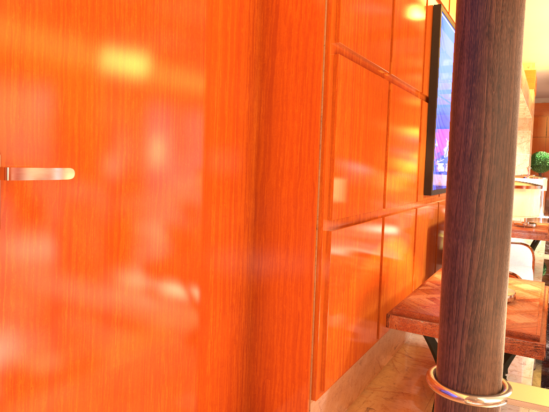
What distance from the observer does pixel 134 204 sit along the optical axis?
162 cm

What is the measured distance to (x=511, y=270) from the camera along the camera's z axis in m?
4.52

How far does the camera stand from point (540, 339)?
2.18 m

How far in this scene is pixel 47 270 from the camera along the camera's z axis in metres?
1.36

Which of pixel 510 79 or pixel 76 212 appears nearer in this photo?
pixel 510 79

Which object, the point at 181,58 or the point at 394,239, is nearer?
the point at 181,58

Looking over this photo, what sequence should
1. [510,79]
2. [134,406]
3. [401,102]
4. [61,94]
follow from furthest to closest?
[401,102] → [134,406] → [61,94] → [510,79]

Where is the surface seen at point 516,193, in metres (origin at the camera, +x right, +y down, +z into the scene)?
(1.27, 0.03, 2.49)

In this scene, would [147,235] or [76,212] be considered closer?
[76,212]

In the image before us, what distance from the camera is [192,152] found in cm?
187

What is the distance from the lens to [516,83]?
0.21 m

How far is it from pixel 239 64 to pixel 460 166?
78.0 inches

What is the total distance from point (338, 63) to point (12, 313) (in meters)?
1.59

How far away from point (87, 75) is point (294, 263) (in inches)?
47.6

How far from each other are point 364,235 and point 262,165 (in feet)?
2.37

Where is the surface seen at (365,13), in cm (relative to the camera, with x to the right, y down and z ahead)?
(46, -87, 239)

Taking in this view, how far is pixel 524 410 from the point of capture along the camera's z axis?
2.67 metres

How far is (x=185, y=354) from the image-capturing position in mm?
1901

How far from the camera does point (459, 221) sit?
0.72 feet

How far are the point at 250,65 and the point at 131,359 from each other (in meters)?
1.33

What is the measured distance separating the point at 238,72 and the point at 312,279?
3.21 feet

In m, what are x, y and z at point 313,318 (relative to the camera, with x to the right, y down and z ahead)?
(0.18, 0.60, 2.17)

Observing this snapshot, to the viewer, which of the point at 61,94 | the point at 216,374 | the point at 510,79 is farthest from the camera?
the point at 216,374
